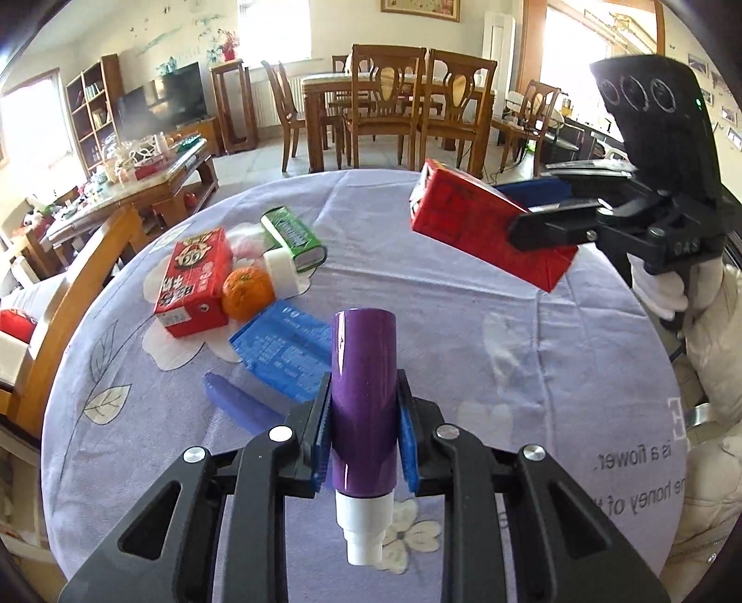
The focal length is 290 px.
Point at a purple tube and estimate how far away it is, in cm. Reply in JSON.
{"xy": [364, 333], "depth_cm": 9.2}
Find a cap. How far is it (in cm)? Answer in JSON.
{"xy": [364, 520], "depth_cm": 7.9}
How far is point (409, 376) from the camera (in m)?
0.147
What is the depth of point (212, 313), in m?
0.161
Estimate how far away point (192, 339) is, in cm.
16.6
